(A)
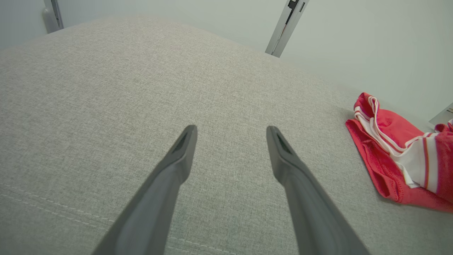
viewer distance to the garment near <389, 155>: 0.23 meters
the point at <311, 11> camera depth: 0.67 meters
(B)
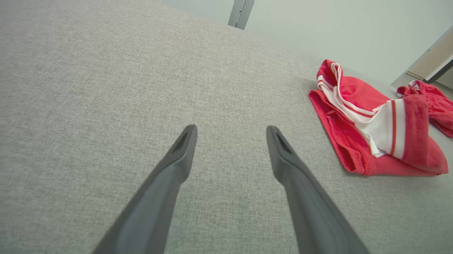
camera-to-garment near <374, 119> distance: 0.21 meters
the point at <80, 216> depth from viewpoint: 0.11 meters
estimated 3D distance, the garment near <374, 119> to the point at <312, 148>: 0.09 meters
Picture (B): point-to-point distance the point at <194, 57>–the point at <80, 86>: 0.14 meters
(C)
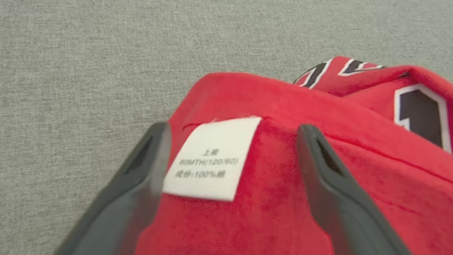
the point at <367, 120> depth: 0.12 meters
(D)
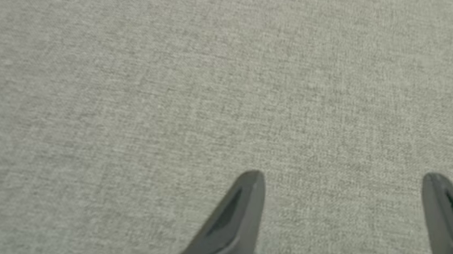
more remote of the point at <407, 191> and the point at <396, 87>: the point at <396, 87>
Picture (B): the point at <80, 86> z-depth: 0.16 meters
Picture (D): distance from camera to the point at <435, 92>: 0.17 meters
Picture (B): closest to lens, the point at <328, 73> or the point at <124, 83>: the point at <124, 83>
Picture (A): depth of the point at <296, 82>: 0.36 meters
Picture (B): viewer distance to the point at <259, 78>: 0.26 meters
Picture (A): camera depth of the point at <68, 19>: 0.79 meters
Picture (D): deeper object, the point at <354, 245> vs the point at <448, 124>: the point at <448, 124>
